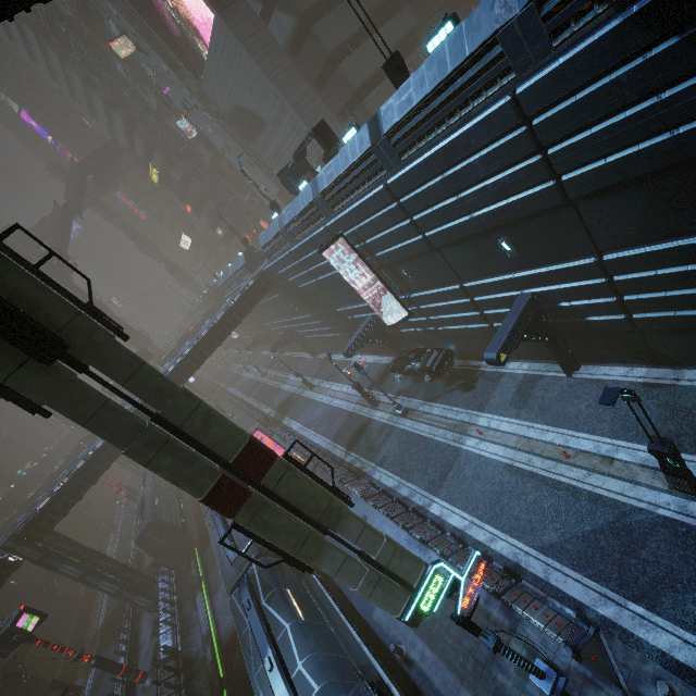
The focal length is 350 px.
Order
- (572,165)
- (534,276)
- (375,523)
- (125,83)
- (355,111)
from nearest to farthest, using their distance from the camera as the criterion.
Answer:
(572,165), (534,276), (375,523), (355,111), (125,83)

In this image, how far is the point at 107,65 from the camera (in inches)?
1614

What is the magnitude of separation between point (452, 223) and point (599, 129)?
5.76 meters

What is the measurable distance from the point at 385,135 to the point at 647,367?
14.1 metres

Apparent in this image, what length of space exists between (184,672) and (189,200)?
5616 cm

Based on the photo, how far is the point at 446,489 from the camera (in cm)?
1686

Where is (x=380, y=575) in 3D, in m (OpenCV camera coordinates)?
(1.19, 8.44, 12.90)

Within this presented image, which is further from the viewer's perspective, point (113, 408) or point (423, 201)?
point (423, 201)

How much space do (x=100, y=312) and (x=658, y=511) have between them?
17281 millimetres

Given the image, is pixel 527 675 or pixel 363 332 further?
pixel 363 332

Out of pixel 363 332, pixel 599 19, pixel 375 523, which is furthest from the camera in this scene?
pixel 363 332

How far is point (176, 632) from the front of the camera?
78.5ft

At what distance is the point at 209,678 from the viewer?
1964 centimetres

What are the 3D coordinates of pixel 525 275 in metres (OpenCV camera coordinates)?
(7.21, -2.93, 14.10)

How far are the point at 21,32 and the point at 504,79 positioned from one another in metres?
66.2

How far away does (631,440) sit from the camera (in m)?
12.8

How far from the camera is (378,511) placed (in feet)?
61.9

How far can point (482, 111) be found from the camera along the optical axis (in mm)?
10617

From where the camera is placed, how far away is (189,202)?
55.1 meters

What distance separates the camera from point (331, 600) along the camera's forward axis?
1475 cm

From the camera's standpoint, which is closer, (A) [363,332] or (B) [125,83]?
(A) [363,332]

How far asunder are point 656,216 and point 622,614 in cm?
1143

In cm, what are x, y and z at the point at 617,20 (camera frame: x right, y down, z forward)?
(570, -694, 736)
